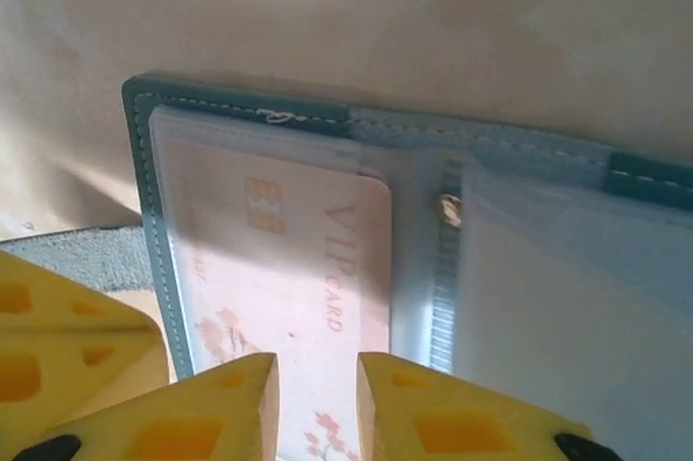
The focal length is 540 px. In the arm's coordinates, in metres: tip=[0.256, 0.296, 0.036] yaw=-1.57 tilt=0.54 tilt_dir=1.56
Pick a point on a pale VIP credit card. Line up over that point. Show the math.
Pale VIP credit card: at (280, 243)
Where the gripper would land: (370, 311)
Gap right in the picture ≈ -0.021 m
Gap up in the picture ≈ 0.010 m
Picture right, in the arm's axes = (cos(yaw), sin(yaw)) = (cos(-1.57), sin(-1.57)) = (0.001, -1.000)
Picture up, in the arm's axes = (-sin(yaw), cos(yaw)) = (1.000, 0.001)
Move = gap right · picture right + gap up · picture up = -0.021 · (0.001, -1.000) + 0.010 · (1.000, 0.001) = (0.010, 0.021) m
Goal = tip + move = (0.256, 0.296) + (0.010, 0.021) = (0.266, 0.317) m
Distance to move = √(0.010² + 0.021²) = 0.023 m
Lined up before moving (within 0.02 m)? 0.023 ≥ 0.02, so no
